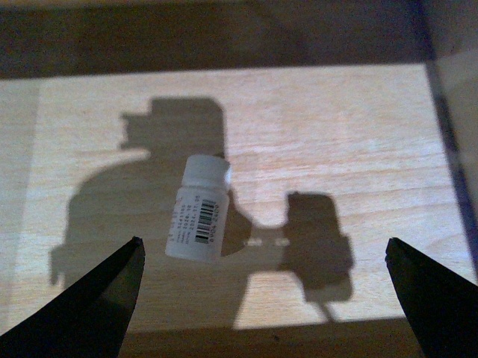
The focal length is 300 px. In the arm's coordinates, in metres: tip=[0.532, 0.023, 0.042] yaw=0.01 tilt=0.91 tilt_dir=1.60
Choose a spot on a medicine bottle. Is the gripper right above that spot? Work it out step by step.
Medicine bottle: pixel (198, 208)
Spot straight below the gripper: (254, 271)
Offset right in the picture ≈ -0.030 m
Offset up in the picture ≈ 0.028 m
Picture right, in the arm's axes = (cos(yaw), sin(yaw)) = (cos(0.01), sin(0.01)) = (1.000, 0.010)
Picture up, in the arm's axes = (-sin(yaw), cos(yaw)) = (-0.010, 1.000)
Move = offset right × picture right + offset up × picture up = -0.030 × (1.000, 0.010) + 0.028 × (-0.010, 1.000) = (-0.030, 0.028) m
Goal = tip + move = (0.532, 0.023) + (-0.030, 0.028) = (0.502, 0.051) m
Length of the move = √((-0.030)² + 0.028²) = 0.041 m
Lined up (within 0.02 m)? 0.041 ≥ 0.02, so no
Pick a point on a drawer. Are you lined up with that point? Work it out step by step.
Drawer: pixel (358, 135)
Spot straight below the gripper: (254, 271)
Offset right in the picture ≈ 0.070 m
Offset up in the picture ≈ 0.087 m
Picture right, in the arm's axes = (cos(yaw), sin(yaw)) = (cos(0.01), sin(0.01)) = (1.000, 0.010)
Picture up, in the arm's axes = (-sin(yaw), cos(yaw)) = (-0.010, 1.000)
Move = offset right × picture right + offset up × picture up = 0.070 × (1.000, 0.010) + 0.087 × (-0.010, 1.000) = (0.069, 0.088) m
Goal = tip + move = (0.532, 0.023) + (0.069, 0.088) = (0.601, 0.111) m
Length of the move = √(0.069² + 0.088²) = 0.112 m
Lined up (within 0.02 m)? 0.112 ≥ 0.02, so no
